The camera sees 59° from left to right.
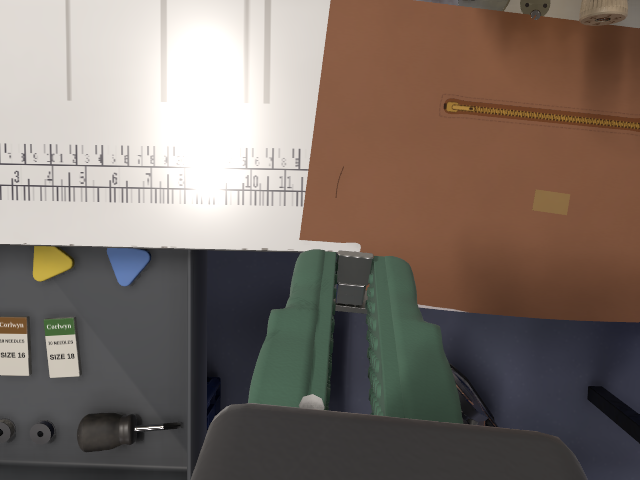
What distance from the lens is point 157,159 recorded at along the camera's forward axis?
430mm

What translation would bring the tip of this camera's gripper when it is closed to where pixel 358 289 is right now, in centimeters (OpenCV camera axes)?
(0.2, 0.3, 0.1)

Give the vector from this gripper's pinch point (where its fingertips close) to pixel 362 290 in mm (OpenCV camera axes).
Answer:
(3, 4, 1)

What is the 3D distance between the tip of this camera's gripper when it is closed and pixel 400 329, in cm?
4.5

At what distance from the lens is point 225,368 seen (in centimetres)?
121.5

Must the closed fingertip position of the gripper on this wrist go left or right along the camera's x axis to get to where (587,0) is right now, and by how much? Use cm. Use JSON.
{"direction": "right", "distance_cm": 12.8}

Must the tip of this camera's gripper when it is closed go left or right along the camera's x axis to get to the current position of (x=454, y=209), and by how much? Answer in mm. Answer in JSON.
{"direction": "right", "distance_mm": 91}

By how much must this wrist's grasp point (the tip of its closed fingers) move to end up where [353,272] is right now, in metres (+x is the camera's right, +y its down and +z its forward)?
(0.000, -0.002, -0.005)

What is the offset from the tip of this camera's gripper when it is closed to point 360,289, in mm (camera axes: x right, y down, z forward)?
(3, 3, 1)

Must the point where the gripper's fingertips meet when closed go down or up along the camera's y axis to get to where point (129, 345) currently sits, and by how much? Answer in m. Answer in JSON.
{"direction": "down", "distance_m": 0.091}

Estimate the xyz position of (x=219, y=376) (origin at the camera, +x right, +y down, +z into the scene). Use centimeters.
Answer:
(-21.5, 29.2, 121.7)

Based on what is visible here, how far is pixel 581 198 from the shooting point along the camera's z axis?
0.42 m

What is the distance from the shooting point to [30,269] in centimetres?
54.8

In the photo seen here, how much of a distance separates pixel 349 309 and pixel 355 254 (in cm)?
2.5

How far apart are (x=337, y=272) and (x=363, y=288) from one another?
0.01 m

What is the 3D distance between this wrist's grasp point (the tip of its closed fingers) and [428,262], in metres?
0.27

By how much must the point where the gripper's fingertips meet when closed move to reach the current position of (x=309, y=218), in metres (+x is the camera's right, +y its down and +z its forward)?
(-0.017, -0.028, 0.261)

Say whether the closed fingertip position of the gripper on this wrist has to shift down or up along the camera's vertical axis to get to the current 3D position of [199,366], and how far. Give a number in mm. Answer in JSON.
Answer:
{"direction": "down", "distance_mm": 104}

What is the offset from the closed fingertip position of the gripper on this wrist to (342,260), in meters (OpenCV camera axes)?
(-0.003, -0.006, -0.009)
